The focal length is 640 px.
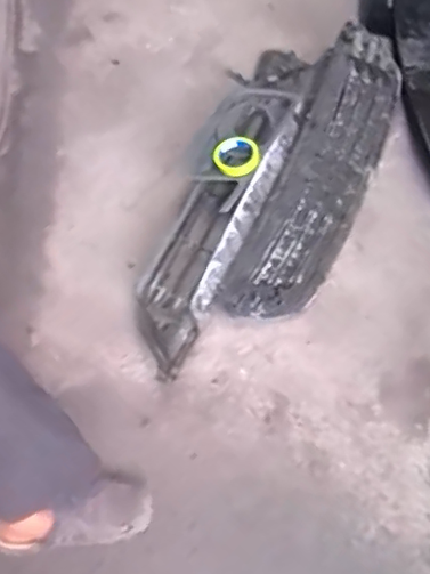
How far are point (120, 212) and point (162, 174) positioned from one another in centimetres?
13.6

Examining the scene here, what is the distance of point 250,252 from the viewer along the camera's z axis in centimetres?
138.4

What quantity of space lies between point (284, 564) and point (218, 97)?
42.17 inches

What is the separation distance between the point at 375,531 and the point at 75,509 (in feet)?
1.658

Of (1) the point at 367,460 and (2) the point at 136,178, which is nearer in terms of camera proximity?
(1) the point at 367,460

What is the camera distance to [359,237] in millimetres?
1460

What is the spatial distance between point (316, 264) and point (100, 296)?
46.8cm

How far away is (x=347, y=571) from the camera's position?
105.5 cm

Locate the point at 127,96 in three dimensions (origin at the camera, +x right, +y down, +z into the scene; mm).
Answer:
(-234, -515, 1725)

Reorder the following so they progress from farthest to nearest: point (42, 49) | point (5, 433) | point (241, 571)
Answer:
point (42, 49)
point (241, 571)
point (5, 433)

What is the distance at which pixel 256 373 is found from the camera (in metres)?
1.258

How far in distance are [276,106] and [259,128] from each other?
6.6 cm

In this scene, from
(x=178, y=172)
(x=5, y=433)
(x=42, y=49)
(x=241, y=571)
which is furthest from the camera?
(x=42, y=49)

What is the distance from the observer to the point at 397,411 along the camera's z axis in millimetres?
1207

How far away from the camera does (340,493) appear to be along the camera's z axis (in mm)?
1129

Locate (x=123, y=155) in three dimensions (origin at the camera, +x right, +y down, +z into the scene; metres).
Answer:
(-0.224, -0.327, 1.594)

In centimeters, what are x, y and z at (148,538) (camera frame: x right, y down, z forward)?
(-11.2, 42.8, 112.5)

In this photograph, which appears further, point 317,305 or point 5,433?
point 317,305

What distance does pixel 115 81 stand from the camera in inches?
69.53

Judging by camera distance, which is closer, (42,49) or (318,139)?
(318,139)

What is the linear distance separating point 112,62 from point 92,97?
5.26 inches

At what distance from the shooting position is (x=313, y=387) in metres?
1.248

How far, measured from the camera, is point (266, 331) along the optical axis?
1.331 meters
